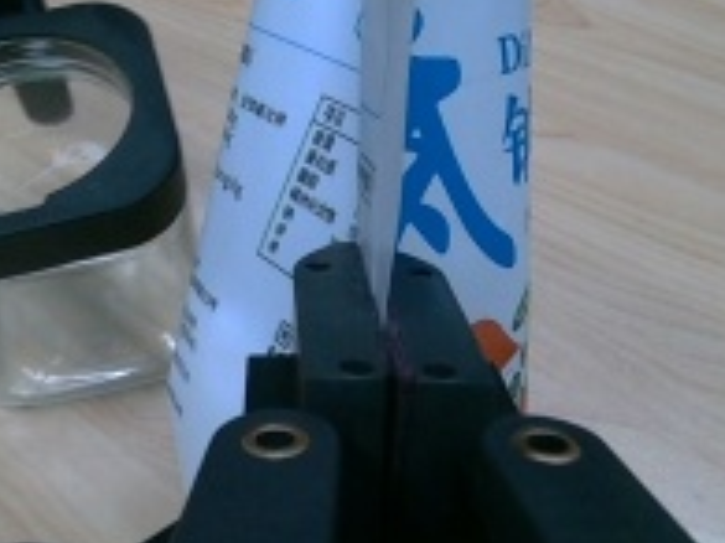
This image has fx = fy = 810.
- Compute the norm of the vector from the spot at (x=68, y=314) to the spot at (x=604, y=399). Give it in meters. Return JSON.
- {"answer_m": 0.150}
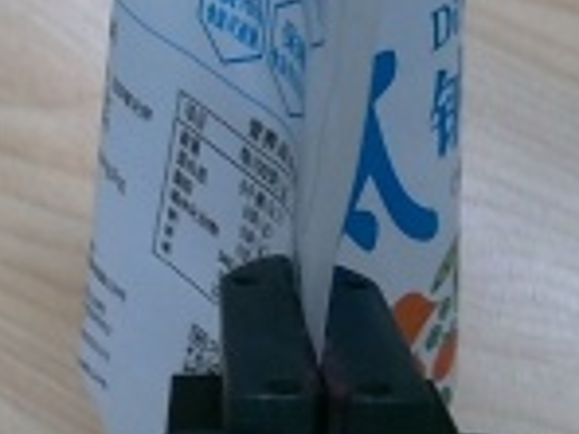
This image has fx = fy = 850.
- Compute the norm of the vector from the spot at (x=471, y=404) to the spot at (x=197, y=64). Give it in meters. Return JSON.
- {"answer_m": 0.131}
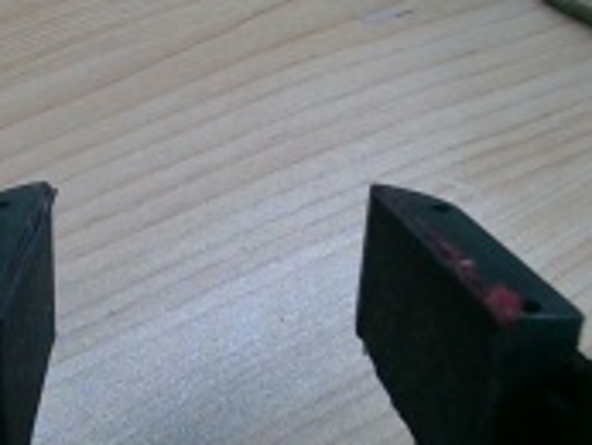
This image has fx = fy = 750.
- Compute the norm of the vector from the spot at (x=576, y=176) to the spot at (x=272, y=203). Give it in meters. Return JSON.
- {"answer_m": 0.070}
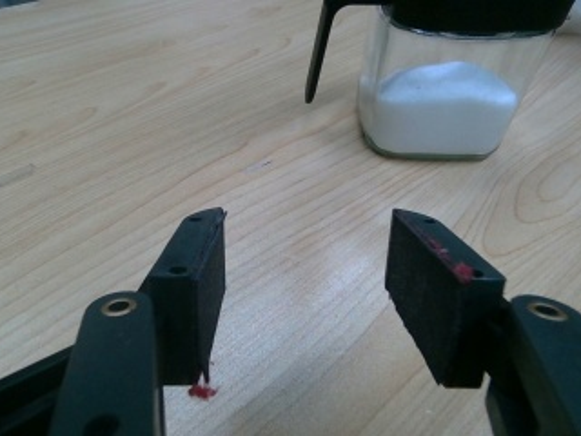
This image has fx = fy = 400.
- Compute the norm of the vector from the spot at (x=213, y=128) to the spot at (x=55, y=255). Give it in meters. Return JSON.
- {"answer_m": 0.111}
